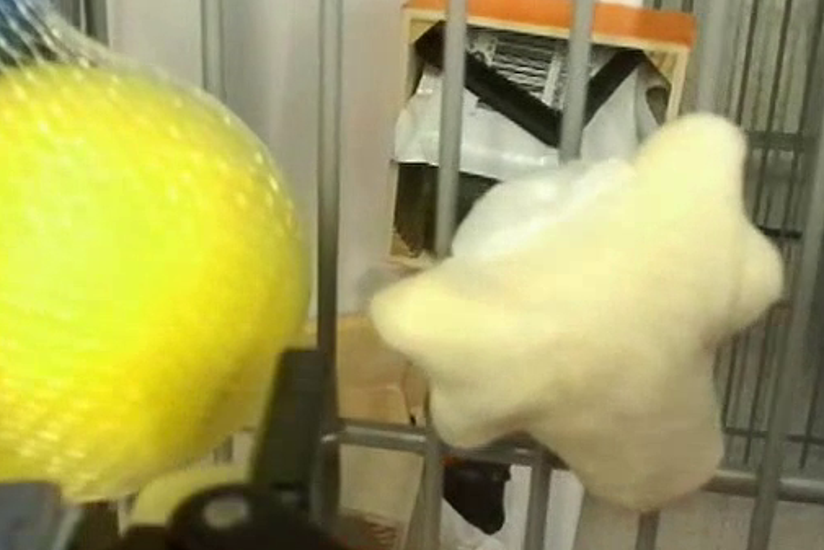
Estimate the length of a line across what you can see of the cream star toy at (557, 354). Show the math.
Real size ≈ 5.9 cm
Edge pixels: (426, 404), (783, 270)
Apparent size = √((783 - 426)² + (404 - 270)²) = 381 px
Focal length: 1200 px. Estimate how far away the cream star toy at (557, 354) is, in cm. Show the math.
Depth = focal length · real size / apparent size = 1200 · 5.9 / 381 = 18.6 cm
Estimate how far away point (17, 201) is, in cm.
16.0
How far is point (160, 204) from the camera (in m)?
0.167
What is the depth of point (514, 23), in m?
0.548
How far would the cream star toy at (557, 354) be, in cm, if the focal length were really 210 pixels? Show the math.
Depth = focal length · real size / apparent size = 210 · 5.9 / 381 = 3.3 cm
